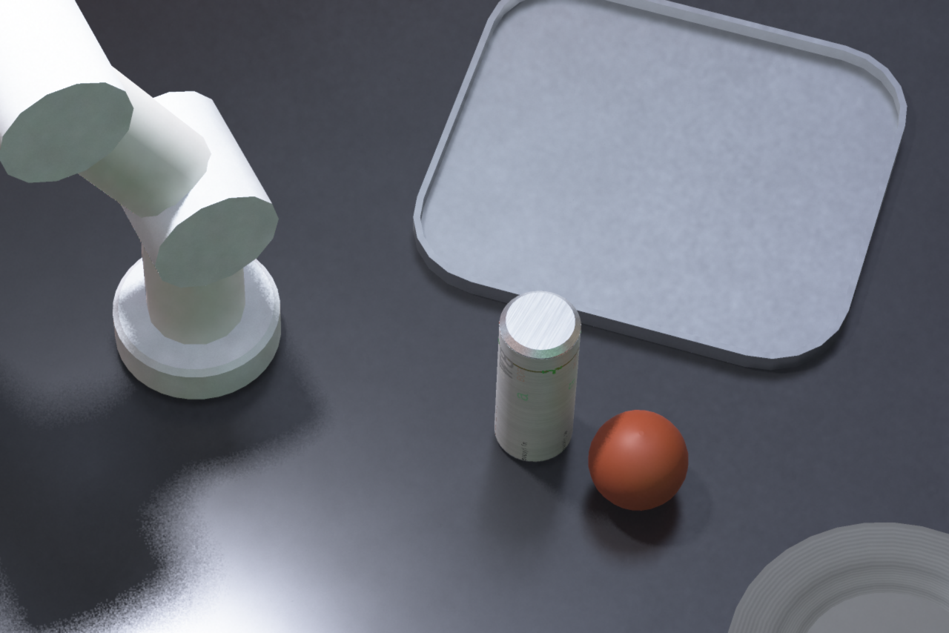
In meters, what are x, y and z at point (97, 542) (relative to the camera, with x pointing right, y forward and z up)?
(-0.250, 2.344, -0.150)

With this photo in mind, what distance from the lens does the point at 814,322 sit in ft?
8.048

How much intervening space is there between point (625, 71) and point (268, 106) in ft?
0.857

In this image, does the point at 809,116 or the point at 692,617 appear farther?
the point at 809,116

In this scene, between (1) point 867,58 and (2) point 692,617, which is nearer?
(2) point 692,617

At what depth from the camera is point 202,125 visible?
89.95 inches

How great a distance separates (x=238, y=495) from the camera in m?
2.367

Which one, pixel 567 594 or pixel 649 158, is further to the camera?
pixel 649 158

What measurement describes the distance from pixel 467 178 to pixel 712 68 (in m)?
0.206

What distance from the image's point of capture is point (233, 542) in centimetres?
234.7

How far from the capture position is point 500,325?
229.1 centimetres

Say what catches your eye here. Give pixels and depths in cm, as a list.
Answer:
- tray (665, 174): 252.2 cm

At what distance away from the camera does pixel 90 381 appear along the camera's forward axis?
7.928 feet

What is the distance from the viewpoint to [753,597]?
2.315 metres

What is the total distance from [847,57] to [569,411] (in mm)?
398

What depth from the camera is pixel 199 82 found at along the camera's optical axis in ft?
8.412

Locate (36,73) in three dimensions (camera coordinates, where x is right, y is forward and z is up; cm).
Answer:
(-25.8, 208.7, 14.4)

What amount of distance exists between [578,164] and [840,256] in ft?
0.652
